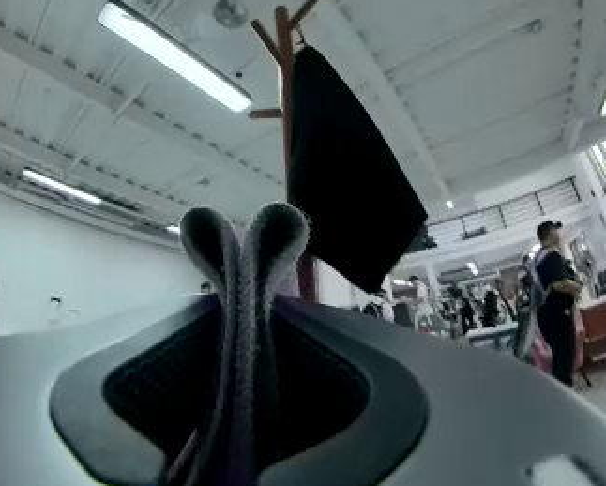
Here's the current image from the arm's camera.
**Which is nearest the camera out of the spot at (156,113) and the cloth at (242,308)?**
the cloth at (242,308)

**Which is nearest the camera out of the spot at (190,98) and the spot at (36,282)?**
the spot at (190,98)

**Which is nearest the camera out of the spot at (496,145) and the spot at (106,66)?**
the spot at (106,66)

